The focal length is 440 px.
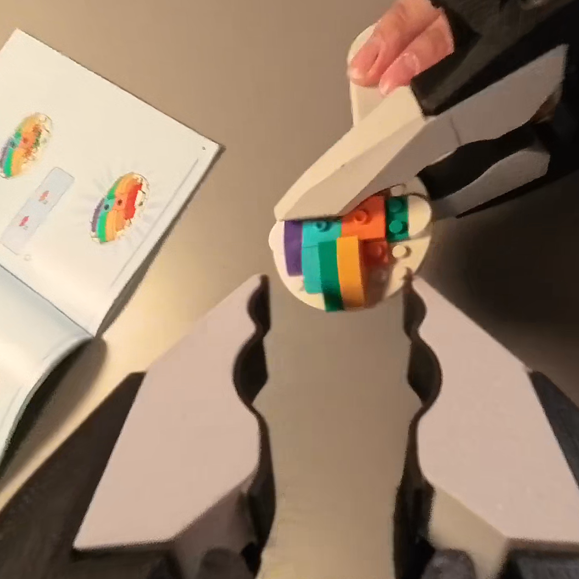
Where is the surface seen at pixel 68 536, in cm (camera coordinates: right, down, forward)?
(-3.0, 3.6, 6.4)

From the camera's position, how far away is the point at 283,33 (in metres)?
0.266

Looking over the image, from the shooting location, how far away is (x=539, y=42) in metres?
0.112

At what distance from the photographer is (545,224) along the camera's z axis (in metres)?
0.200

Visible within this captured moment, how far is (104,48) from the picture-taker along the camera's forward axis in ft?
0.991

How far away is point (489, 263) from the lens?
0.204 meters

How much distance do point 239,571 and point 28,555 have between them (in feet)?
0.097

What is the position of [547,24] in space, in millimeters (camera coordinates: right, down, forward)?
(66, -65, 109)

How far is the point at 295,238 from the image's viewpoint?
0.170 metres

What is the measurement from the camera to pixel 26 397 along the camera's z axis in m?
0.240

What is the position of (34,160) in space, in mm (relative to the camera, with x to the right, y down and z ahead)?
(-148, -74, 297)

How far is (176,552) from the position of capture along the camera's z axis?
0.061 m

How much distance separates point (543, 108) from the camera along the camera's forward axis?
0.518 feet
